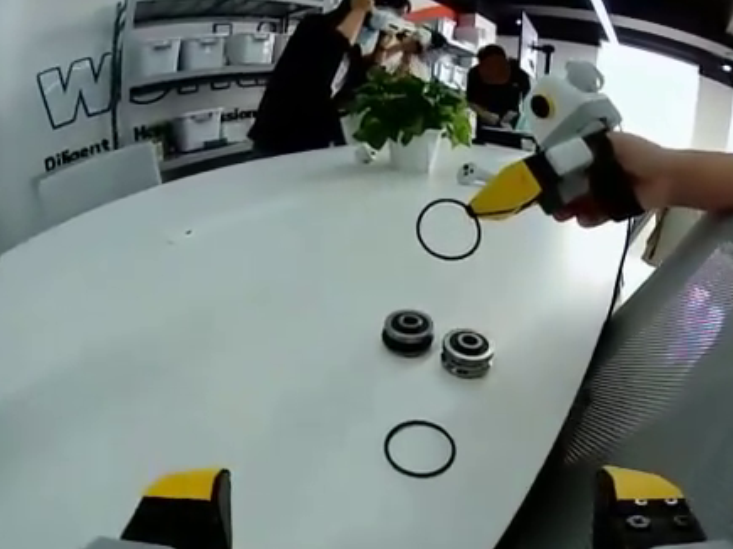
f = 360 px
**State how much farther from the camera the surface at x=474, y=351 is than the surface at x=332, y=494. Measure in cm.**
~8.3 centimetres.

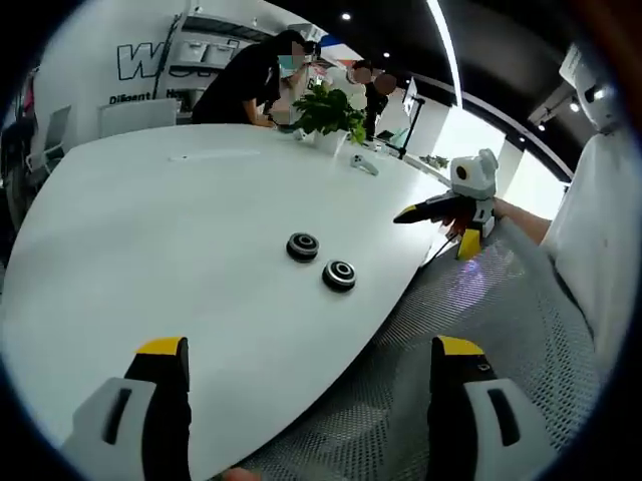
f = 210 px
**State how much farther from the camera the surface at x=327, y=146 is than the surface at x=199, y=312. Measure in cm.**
~71.3 centimetres.

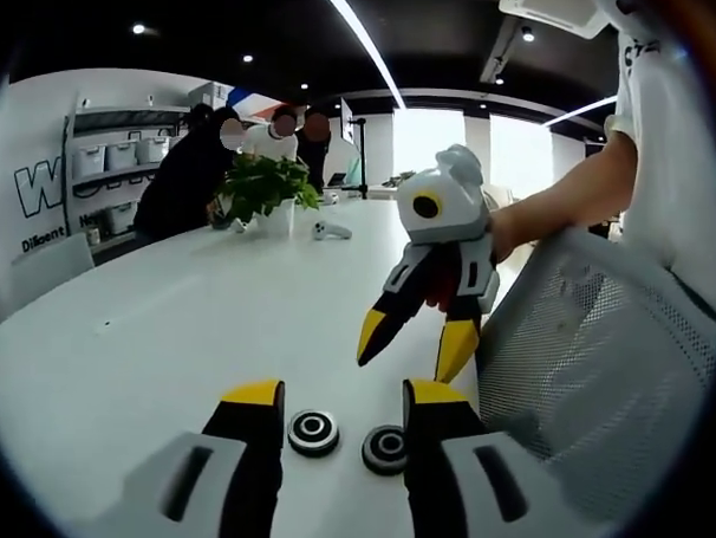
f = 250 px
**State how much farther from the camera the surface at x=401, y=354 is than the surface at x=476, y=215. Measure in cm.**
~10.1 centimetres.

